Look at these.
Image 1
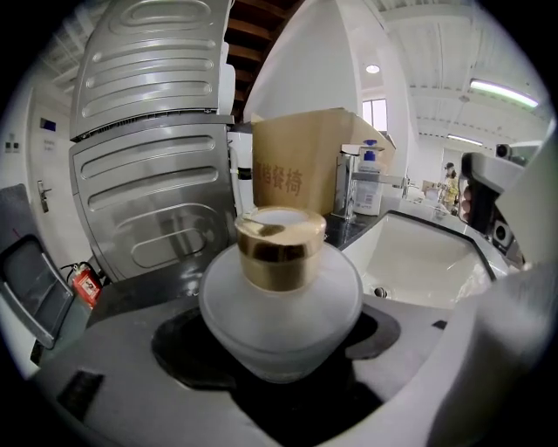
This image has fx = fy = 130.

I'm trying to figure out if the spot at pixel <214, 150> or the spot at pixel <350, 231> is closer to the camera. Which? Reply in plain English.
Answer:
That's the spot at pixel <350, 231>.
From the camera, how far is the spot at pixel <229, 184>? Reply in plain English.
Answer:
It's roughly 41.8 cm from the lens.
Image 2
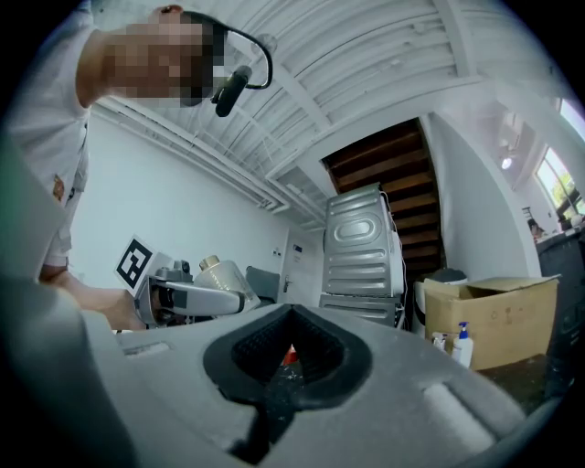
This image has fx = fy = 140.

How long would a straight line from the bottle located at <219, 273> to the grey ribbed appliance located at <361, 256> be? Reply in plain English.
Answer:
The distance is about 90.3 cm.
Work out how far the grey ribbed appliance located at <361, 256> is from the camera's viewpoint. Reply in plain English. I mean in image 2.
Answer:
Somewhere near 86.7 cm.
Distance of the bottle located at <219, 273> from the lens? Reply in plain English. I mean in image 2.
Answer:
Maybe 15.6 cm.
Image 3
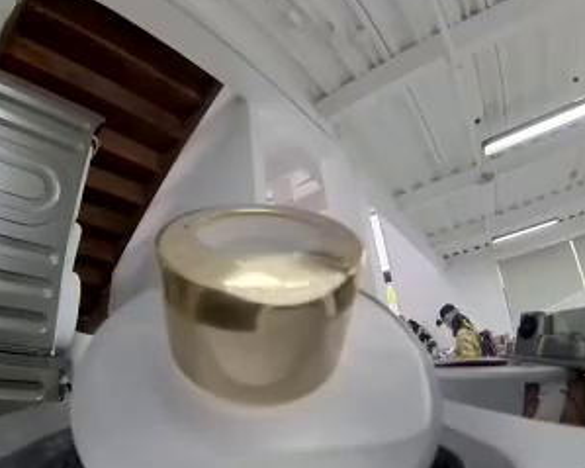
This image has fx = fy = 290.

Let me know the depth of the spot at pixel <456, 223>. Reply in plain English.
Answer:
That's 493.0 cm.
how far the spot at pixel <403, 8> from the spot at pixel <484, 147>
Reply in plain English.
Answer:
They're about 146.6 cm apart.
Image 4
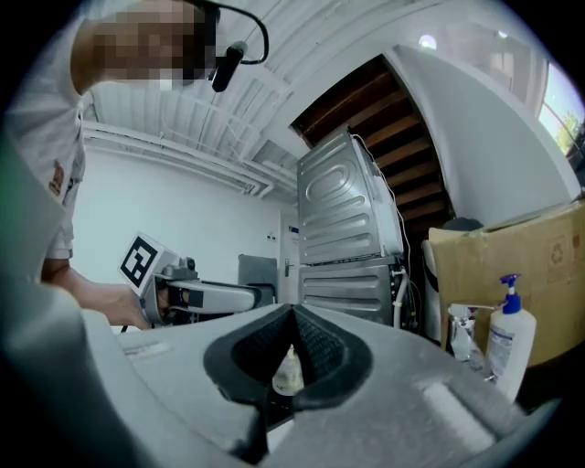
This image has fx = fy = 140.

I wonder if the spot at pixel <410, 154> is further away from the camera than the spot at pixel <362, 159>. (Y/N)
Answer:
Y.
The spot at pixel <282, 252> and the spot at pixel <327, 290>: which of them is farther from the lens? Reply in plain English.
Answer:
The more distant is the spot at pixel <282, 252>.
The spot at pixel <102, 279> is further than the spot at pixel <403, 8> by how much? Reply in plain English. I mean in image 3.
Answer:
58.2 cm, approximately.
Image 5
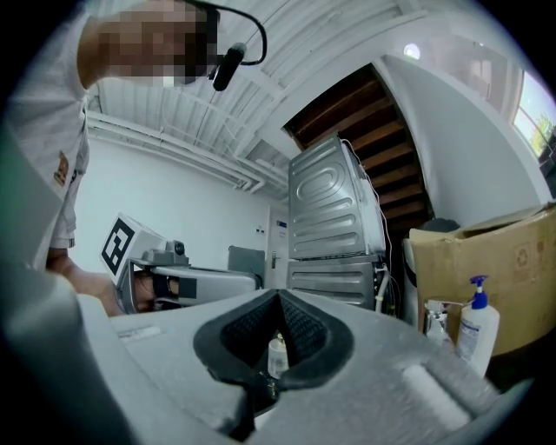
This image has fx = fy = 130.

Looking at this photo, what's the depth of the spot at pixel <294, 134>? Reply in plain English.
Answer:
About 153.5 cm from the camera.
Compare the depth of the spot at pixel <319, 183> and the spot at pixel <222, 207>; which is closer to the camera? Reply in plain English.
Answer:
Closer: the spot at pixel <319, 183>
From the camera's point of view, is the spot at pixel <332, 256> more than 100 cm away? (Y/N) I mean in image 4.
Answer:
N.
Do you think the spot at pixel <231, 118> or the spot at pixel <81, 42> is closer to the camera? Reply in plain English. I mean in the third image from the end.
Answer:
The closer one is the spot at pixel <81, 42>.
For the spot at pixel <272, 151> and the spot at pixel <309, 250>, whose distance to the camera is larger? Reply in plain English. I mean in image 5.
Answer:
The spot at pixel <272, 151> is the farther one.
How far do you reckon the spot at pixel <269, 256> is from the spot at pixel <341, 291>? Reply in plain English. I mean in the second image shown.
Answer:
My estimate is 180.6 cm.
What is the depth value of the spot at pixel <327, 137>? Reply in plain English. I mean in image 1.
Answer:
Depth: 31.3 cm.
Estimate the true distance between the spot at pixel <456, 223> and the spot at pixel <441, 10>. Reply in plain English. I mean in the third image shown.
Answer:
Straight line: 418.9 cm.
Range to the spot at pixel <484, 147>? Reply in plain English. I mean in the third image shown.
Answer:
Estimated at 242.8 cm.
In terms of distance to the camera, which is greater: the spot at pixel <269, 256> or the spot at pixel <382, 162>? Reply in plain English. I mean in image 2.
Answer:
The spot at pixel <269, 256> is the more distant one.
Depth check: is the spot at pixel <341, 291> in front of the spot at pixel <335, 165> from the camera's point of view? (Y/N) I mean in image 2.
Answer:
Y.
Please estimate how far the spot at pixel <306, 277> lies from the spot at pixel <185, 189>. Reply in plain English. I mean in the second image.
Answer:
About 290.1 cm.
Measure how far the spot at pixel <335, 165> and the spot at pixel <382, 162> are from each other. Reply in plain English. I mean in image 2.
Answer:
I get 60.3 cm.
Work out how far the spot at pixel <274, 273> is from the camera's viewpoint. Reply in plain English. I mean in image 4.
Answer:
That's 213.7 cm.
